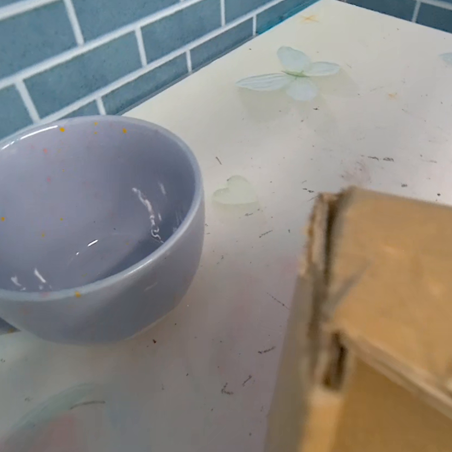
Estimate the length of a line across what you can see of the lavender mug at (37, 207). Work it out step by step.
Real size: about 10.9 cm
Opposite edges: (35, 334), (39, 126)
Size in the image = sqrt((39 - 35)^2 + (334 - 126)^2) = 208 px
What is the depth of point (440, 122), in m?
0.346
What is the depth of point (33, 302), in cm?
14.5
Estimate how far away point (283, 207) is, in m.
0.273
